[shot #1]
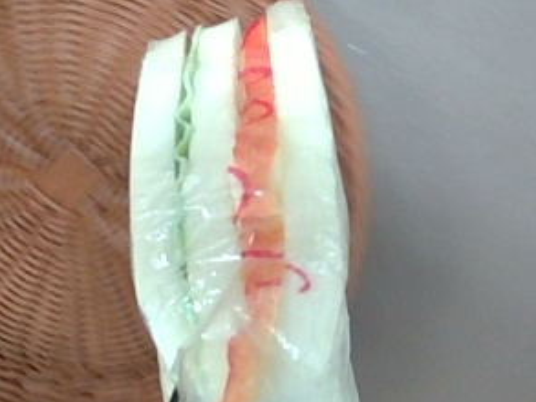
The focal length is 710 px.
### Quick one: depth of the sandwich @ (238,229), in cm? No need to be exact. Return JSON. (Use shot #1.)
{"value_cm": 15}

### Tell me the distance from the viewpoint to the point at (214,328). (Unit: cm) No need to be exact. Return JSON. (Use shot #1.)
{"value_cm": 14}

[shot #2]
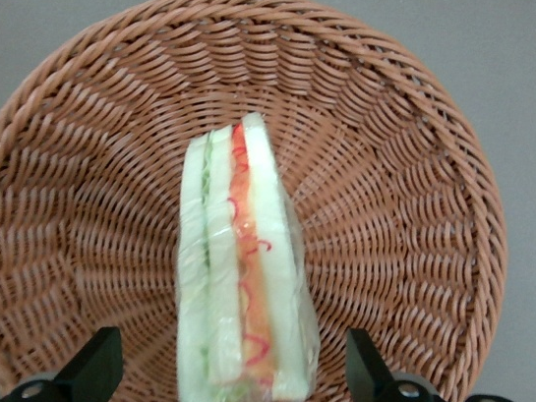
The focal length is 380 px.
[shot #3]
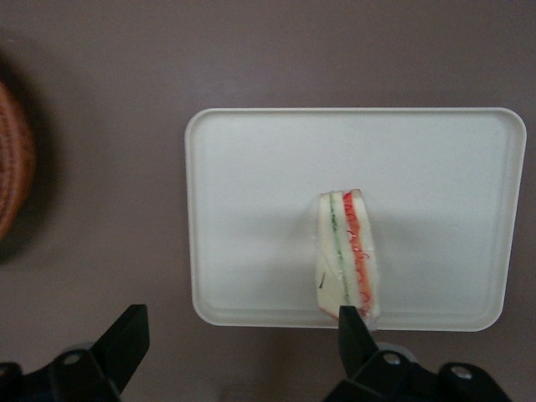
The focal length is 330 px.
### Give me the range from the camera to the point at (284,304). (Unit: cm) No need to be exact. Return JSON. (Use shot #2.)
{"value_cm": 15}

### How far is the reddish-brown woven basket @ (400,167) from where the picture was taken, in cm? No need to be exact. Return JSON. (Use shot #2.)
{"value_cm": 23}

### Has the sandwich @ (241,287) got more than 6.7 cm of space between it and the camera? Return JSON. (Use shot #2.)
{"value": true}

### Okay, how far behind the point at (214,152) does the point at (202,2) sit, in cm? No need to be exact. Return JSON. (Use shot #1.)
{"value_cm": 19}

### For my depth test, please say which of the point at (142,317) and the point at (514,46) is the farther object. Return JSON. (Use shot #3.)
{"value": "point at (514,46)"}

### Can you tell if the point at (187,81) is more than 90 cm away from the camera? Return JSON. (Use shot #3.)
{"value": false}

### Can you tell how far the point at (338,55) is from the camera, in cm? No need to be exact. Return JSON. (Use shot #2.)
{"value_cm": 20}

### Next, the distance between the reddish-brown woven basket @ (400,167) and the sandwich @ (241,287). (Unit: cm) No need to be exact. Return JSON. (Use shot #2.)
{"value_cm": 13}

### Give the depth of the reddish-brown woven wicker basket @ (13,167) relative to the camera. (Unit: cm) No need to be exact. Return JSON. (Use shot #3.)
{"value_cm": 34}

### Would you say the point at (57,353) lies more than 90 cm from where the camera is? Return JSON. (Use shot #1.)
{"value": false}

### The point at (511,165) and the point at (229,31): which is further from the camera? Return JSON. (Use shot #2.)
{"value": "point at (511,165)"}

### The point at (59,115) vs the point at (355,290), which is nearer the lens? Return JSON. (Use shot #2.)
{"value": "point at (59,115)"}

